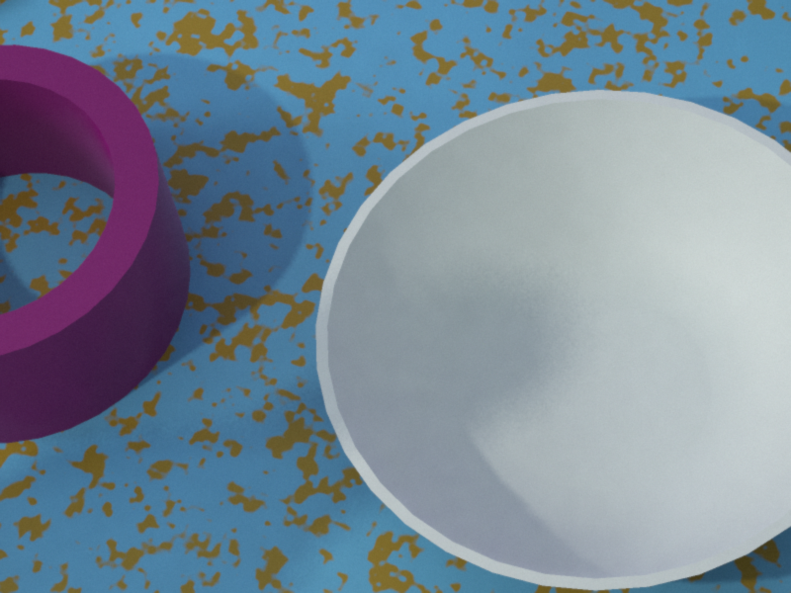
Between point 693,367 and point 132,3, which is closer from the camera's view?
point 693,367

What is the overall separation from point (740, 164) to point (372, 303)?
0.105 meters

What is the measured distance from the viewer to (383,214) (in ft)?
1.955

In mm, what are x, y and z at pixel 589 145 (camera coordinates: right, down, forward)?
(53, -41, 611)

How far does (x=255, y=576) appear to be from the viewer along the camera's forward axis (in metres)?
0.588

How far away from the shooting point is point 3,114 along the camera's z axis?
2.069ft

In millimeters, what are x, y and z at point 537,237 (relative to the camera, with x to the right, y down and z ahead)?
(39, -16, 618)

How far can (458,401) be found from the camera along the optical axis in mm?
602

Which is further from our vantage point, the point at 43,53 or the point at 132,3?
the point at 132,3

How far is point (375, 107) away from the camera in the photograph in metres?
0.657

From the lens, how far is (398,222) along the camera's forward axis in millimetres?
601

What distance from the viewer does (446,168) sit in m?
0.604

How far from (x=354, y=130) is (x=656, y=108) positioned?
0.098m

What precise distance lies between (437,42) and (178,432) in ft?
0.475

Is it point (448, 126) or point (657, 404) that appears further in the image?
point (448, 126)

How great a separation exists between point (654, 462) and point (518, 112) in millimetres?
100

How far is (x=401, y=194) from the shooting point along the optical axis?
0.599 meters
